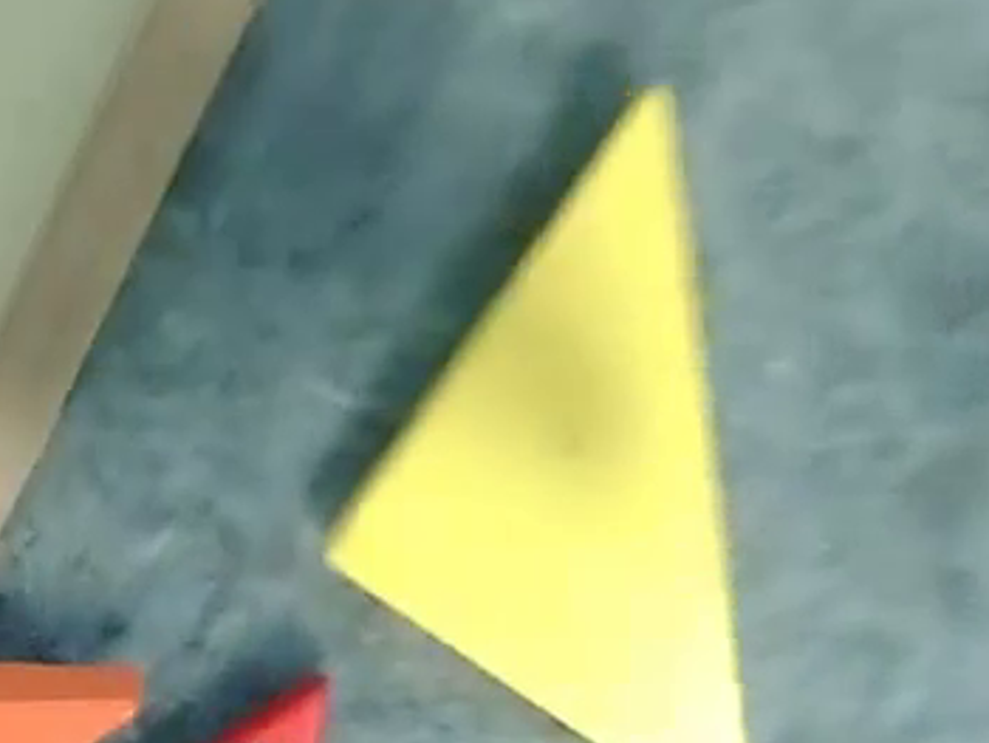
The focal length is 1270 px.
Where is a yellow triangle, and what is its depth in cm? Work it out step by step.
Position in the image: (535, 521)
Endpoints: (354, 502), (716, 464)
Apparent size = √((716 − 354)² + (502 − 464)²) = 364 px
Physical size ≈ 4.5 cm
Distance = focal length × physical size ÷ apparent size = 1270 × 4.5 ÷ 364 = 15.7 cm
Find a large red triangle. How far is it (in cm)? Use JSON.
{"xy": [286, 730], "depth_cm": 16.4}
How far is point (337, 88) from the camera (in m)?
0.155
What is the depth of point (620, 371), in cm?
15.6
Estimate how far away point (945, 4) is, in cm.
15.3
